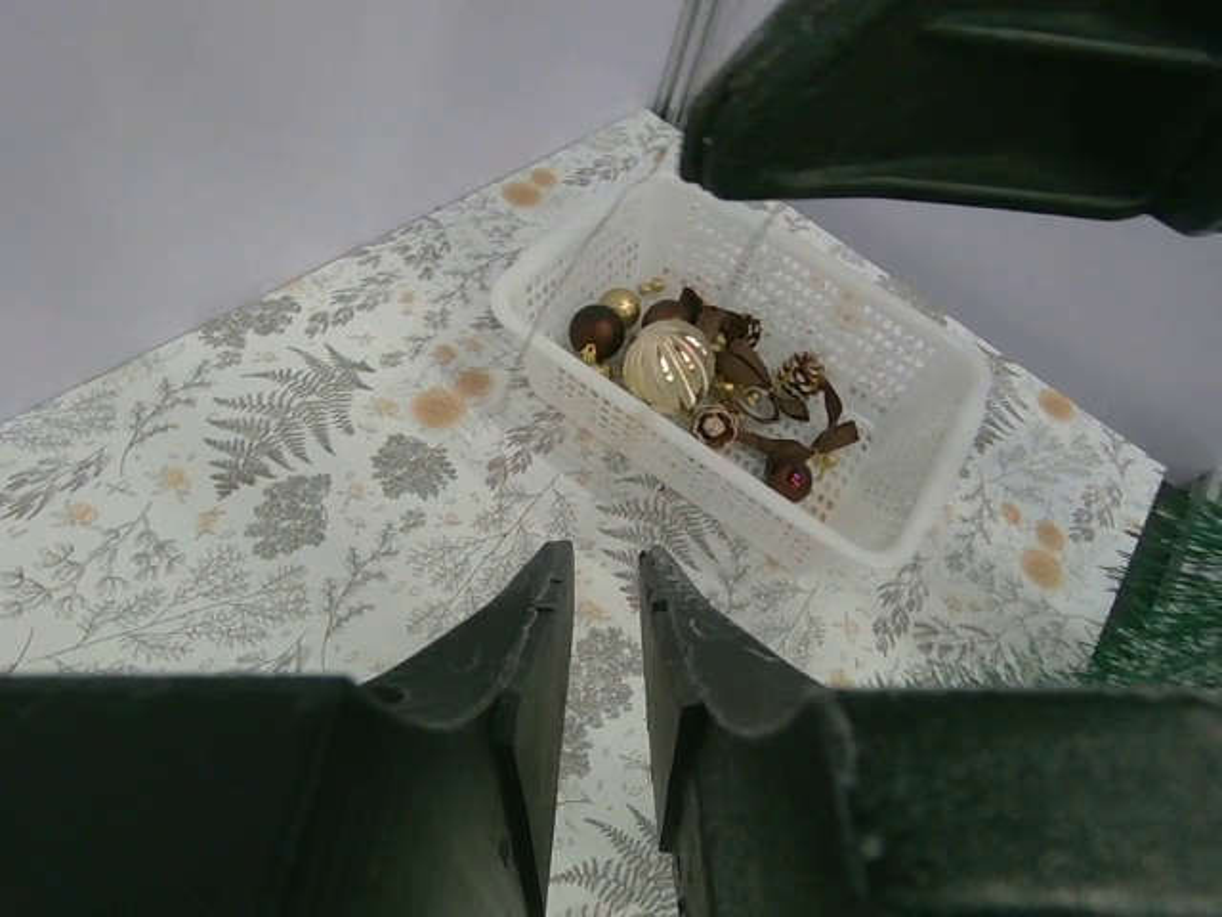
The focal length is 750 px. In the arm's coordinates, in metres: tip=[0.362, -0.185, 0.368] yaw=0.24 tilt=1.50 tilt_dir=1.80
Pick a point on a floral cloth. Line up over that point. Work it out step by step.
Floral cloth: pixel (302, 486)
Where the gripper would land: (483, 853)
Offset right in the picture: about -0.154 m
Offset up in the picture: about 0.229 m
Picture right, in the arm's axes = (cos(yaw), sin(yaw)) = (cos(0.24), sin(0.24)) = (0.971, 0.238)
Picture up, in the arm's axes = (-sin(yaw), cos(yaw)) = (-0.238, 0.971)
Move = offset right * picture right + offset up * picture up = -0.154 * (0.971, 0.238) + 0.229 * (-0.238, 0.971) = (-0.204, 0.186) m
New position = tip + move = (0.362, -0.185) + (-0.204, 0.186) = (0.158, 0.001) m
Distance to move = sqrt((-0.204)^2 + 0.186^2) = 0.276 m
Lined up before moving (within 0.02 m)? 0.276 >= 0.02, so no
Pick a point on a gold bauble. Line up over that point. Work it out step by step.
Gold bauble: pixel (669, 362)
Where the gripper would land: (483, 853)
Offset right in the picture: about 0.102 m
Offset up in the picture: about 0.335 m
Picture right, in the arm's axes = (cos(yaw), sin(yaw)) = (cos(0.24), sin(0.24)) = (0.971, 0.238)
Picture up, in the arm's axes = (-sin(yaw), cos(yaw)) = (-0.238, 0.971)
Move = offset right * picture right + offset up * picture up = 0.102 * (0.971, 0.238) + 0.335 * (-0.238, 0.971) = (0.019, 0.350) m
New position = tip + move = (0.362, -0.185) + (0.019, 0.350) = (0.381, 0.165) m
Distance to move = sqrt(0.019^2 + 0.350^2) = 0.351 m
Lined up before moving (within 0.02 m)? 0.351 >= 0.02, so no
